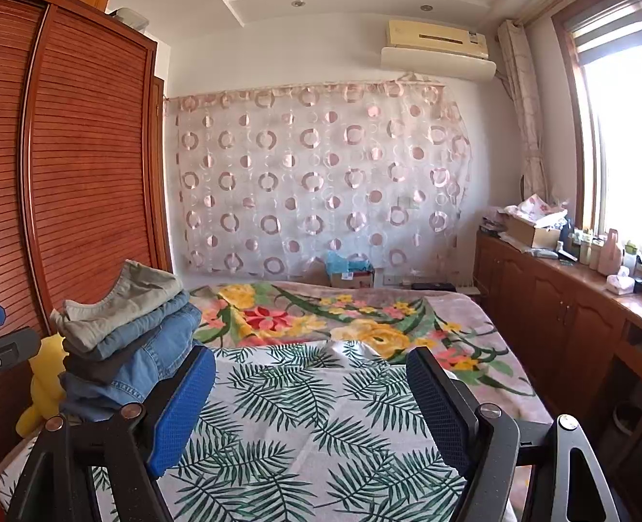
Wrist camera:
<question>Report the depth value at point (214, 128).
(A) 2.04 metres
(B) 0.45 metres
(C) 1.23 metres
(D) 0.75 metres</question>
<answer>(A)</answer>
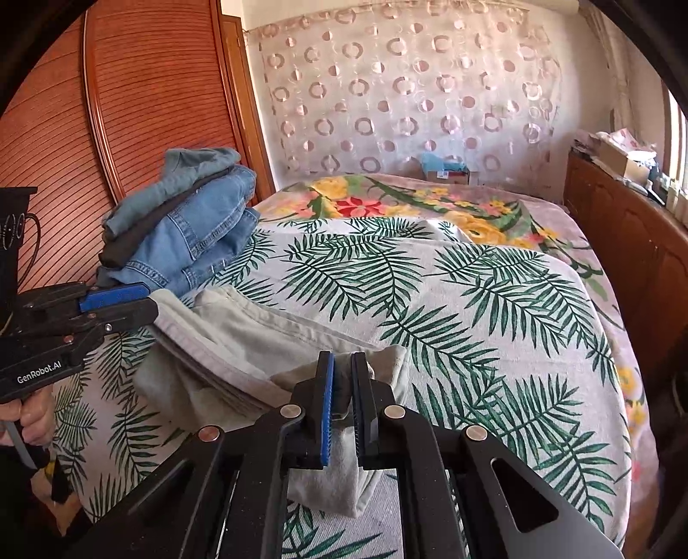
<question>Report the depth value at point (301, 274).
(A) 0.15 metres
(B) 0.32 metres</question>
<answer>(B)</answer>
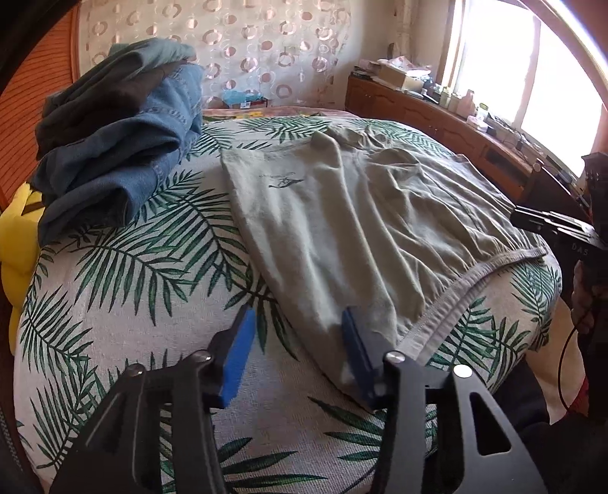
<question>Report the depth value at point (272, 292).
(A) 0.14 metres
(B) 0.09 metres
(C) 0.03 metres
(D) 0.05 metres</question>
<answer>(A)</answer>
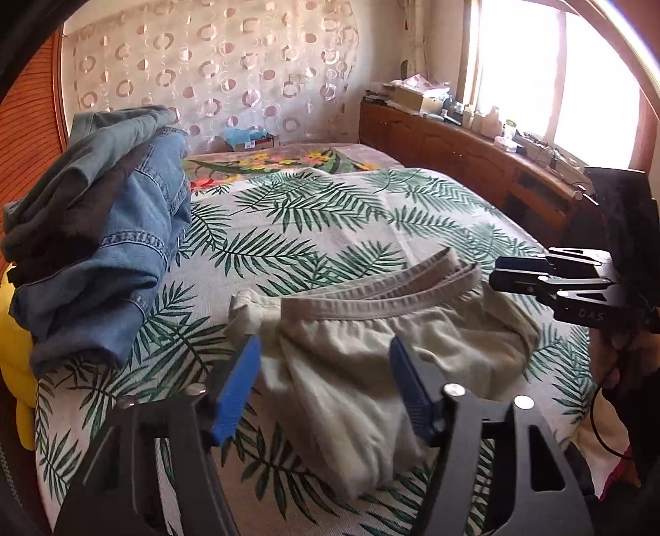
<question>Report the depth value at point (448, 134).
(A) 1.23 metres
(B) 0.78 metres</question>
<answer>(A)</answer>
